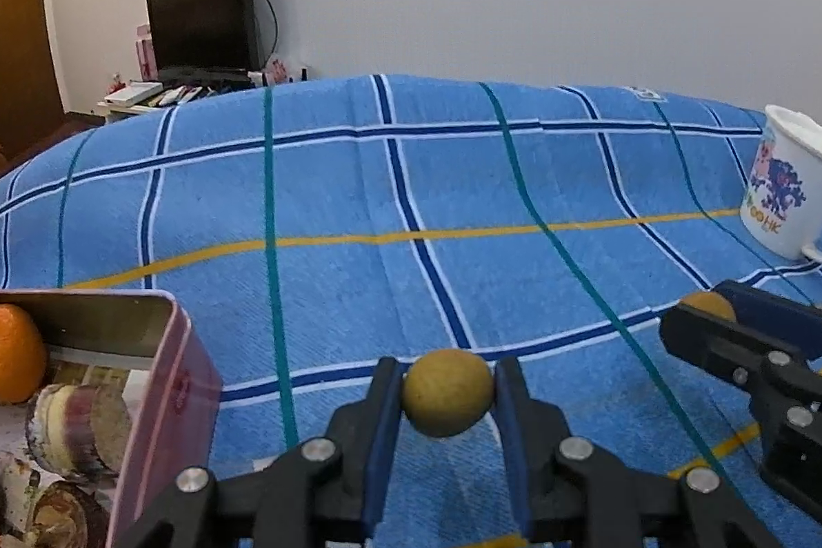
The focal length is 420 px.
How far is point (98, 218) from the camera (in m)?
0.194
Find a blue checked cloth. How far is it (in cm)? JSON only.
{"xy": [408, 243], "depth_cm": 22.4}
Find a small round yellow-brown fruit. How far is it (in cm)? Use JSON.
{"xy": [450, 384], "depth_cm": 10.8}
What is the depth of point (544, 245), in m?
0.237
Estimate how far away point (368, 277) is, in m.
0.205
